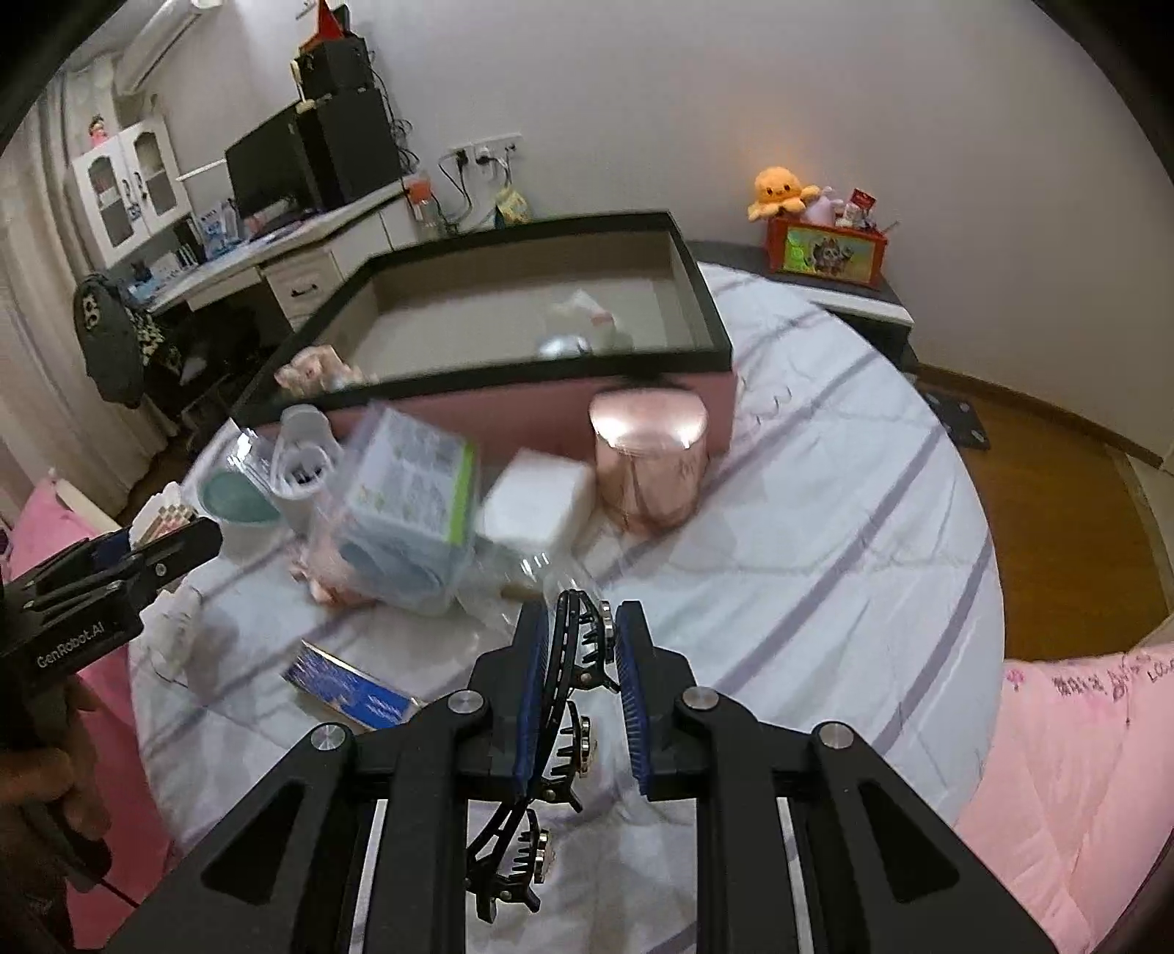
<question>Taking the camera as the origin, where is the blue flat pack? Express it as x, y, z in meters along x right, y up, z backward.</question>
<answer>-0.090, -0.069, -0.149</answer>
